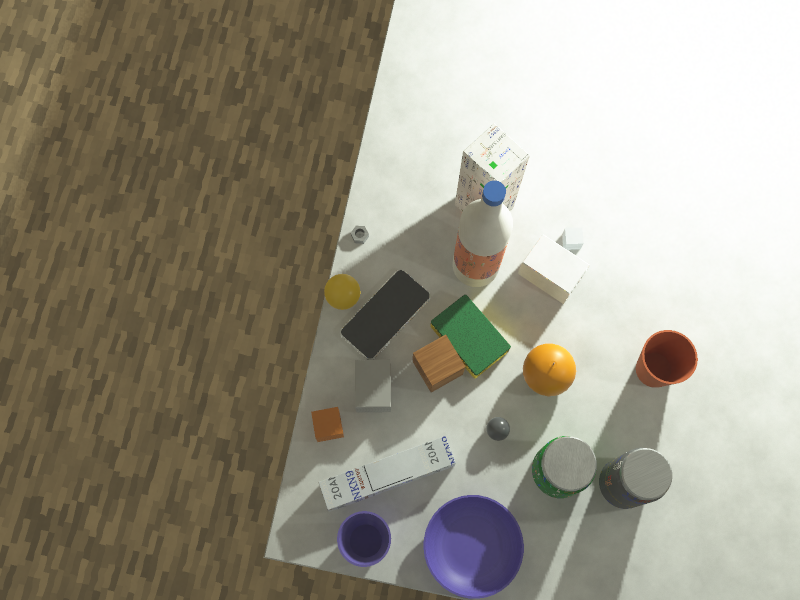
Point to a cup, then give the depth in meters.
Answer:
(666, 359), 1.464 meters

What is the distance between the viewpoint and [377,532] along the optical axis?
1.387 metres

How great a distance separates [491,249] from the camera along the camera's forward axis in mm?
1330

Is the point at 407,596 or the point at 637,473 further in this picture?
the point at 407,596

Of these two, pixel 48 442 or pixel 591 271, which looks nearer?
pixel 591 271

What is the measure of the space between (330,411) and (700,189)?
714 mm

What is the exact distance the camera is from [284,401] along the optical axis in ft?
6.845

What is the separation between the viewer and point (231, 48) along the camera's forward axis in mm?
2341

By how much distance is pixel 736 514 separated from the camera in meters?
1.400

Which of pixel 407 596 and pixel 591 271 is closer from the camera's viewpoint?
pixel 591 271

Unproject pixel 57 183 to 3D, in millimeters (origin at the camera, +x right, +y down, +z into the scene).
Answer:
(-820, -279, 2235)

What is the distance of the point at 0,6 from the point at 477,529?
1853 millimetres

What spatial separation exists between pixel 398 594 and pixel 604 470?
75.6 centimetres

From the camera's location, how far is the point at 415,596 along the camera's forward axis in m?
1.969

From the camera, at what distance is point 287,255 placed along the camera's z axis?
218.5cm

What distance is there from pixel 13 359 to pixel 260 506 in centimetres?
65.8

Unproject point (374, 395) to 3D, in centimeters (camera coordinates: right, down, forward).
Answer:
(-3.8, 14.4, 140.2)

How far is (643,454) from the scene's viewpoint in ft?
4.214
